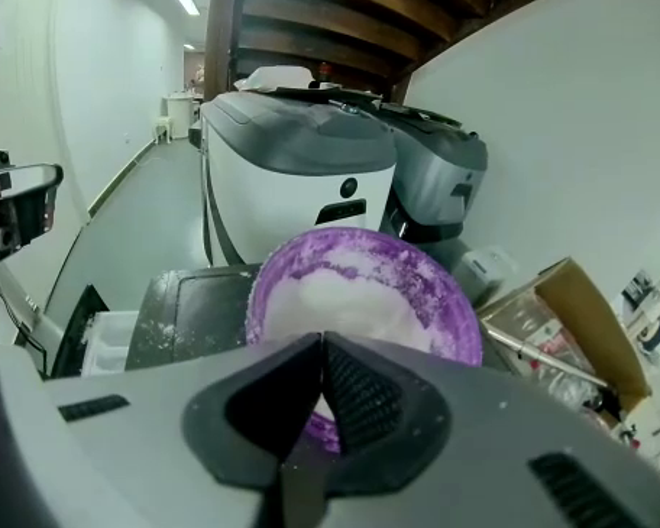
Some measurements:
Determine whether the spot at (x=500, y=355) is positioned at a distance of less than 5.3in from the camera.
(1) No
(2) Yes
1
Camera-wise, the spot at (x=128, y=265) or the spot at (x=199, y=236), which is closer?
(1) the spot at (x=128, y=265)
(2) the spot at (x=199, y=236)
1
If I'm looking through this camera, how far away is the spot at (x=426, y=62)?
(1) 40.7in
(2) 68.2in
1
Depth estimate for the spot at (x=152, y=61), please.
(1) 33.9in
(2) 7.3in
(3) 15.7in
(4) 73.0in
4
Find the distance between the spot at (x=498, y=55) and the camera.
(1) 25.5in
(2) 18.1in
1
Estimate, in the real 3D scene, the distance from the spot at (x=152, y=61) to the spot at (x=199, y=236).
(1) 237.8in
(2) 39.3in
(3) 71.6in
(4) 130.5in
4
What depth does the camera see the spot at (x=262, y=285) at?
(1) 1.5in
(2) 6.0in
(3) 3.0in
2
